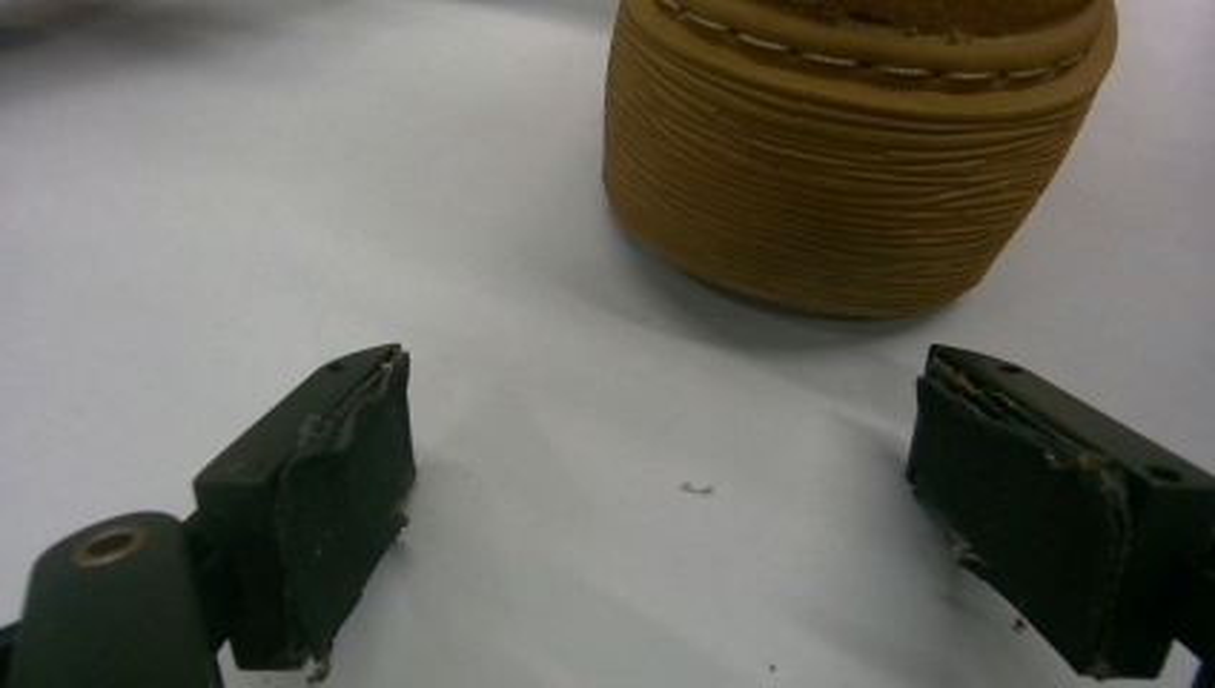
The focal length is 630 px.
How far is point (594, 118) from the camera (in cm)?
16.3
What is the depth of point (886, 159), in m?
0.089
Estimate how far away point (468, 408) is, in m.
0.110
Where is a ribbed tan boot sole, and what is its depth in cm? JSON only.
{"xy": [832, 159], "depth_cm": 9.0}
